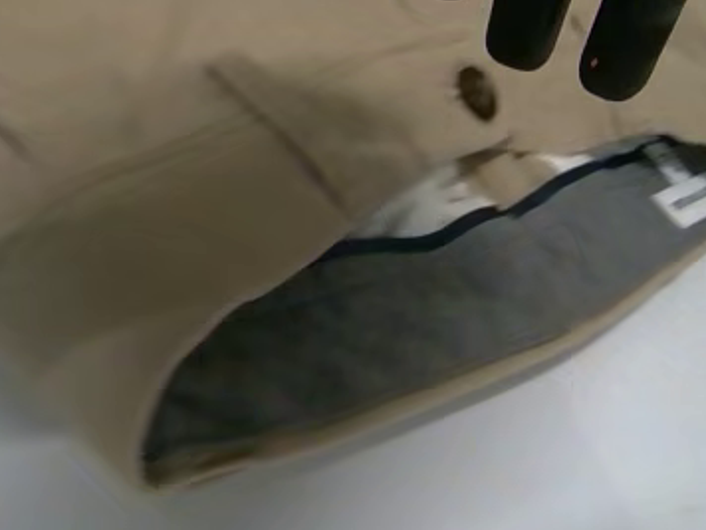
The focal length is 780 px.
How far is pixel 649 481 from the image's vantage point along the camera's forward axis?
0.223m

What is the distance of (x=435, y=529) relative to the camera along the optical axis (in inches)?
7.65

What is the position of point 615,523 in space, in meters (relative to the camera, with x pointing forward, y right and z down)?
(0.210, 0.068, 0.067)

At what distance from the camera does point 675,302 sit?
27.6cm

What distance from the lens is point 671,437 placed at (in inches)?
9.29

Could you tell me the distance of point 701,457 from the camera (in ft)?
0.776

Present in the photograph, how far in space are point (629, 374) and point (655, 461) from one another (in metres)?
0.028

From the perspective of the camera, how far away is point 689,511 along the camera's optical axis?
0.223 metres

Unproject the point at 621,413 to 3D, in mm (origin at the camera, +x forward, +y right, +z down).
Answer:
(235, 78, 43)

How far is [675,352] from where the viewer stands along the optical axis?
261 mm

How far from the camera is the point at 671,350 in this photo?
0.260 meters

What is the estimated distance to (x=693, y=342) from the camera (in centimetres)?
26.7

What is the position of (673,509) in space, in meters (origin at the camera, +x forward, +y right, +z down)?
(0.221, 0.087, 0.066)
